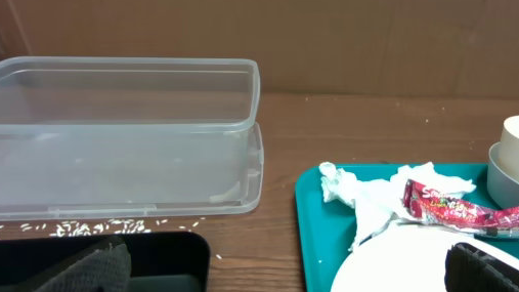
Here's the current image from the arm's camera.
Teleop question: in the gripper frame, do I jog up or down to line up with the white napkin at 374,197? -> The gripper should go down.
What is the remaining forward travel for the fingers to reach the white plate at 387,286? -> Approx. 4.6 inches.
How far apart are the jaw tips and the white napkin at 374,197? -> I'd put it at 10.4 inches.
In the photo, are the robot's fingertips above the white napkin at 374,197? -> No.
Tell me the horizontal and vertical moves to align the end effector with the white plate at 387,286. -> 3.1 inches right and 6.0 inches down, roughly.
